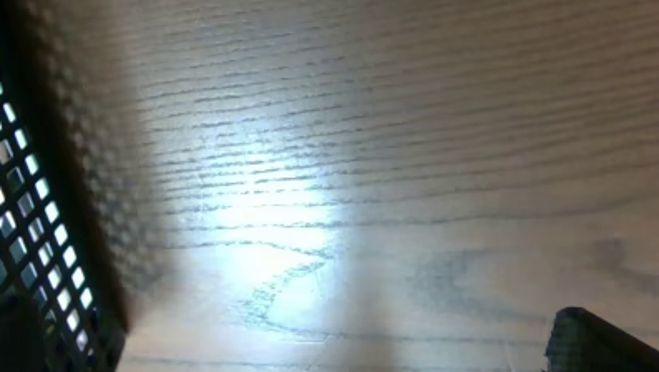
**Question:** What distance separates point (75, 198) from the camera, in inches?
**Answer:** 10.2

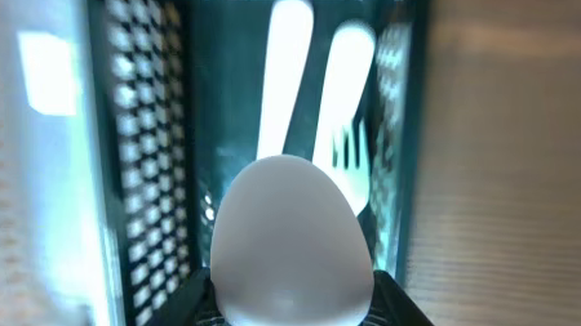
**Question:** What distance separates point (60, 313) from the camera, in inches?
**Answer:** 11.8

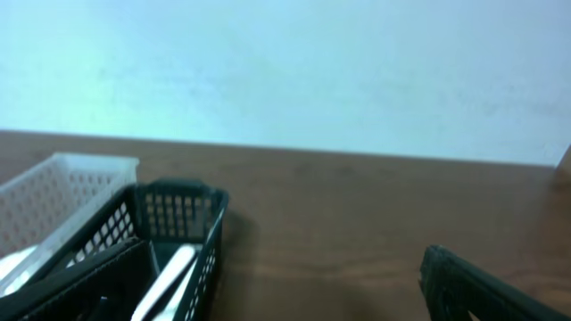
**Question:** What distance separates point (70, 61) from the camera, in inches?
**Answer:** 22.7

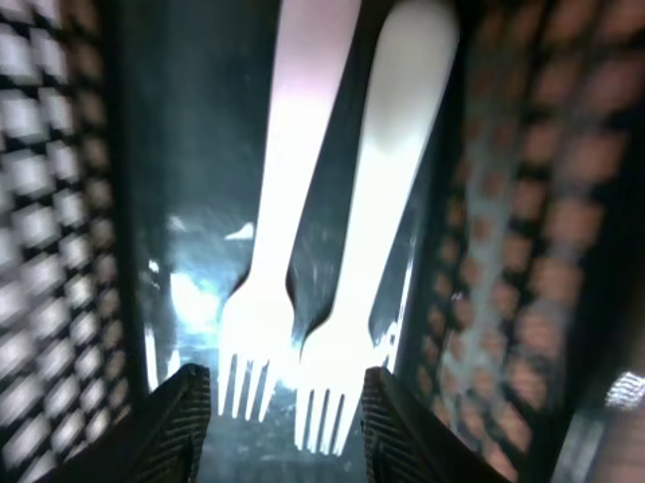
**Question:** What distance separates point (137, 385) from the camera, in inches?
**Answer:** 6.4

